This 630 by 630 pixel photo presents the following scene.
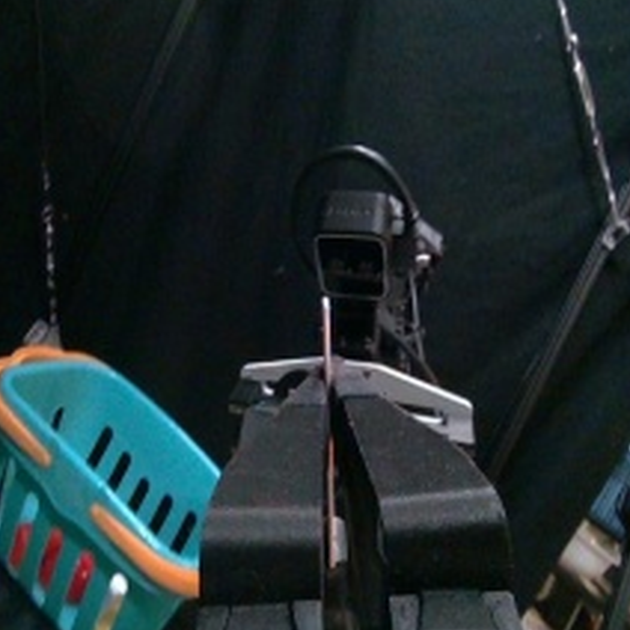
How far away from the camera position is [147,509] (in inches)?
20.39

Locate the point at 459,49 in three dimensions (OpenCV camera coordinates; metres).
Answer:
(0.197, -0.273, 0.638)

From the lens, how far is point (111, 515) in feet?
1.169

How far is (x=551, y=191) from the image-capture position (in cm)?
68.2

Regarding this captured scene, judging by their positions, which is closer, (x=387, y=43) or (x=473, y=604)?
(x=473, y=604)

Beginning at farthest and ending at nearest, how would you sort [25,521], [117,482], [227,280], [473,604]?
1. [227,280]
2. [117,482]
3. [25,521]
4. [473,604]

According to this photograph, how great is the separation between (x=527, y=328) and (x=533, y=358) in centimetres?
4.0

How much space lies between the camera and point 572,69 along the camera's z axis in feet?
2.121

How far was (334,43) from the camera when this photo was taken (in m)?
0.639

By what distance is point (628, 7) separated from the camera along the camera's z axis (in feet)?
2.091

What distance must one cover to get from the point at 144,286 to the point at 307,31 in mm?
359

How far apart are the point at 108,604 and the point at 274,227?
417 mm

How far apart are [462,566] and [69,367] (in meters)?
0.472

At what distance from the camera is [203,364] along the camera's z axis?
0.695 m

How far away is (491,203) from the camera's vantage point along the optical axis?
680mm

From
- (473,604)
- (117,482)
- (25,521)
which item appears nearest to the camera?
(473,604)

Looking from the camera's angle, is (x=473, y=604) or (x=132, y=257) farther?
(x=132, y=257)

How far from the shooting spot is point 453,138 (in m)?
0.660

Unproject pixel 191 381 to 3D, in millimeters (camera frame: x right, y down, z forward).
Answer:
(-186, 76, 698)

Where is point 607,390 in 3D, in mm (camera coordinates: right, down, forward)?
(491, 96, 790)

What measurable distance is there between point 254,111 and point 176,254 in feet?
0.619

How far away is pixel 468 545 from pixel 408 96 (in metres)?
0.636

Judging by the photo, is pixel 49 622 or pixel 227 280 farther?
pixel 227 280
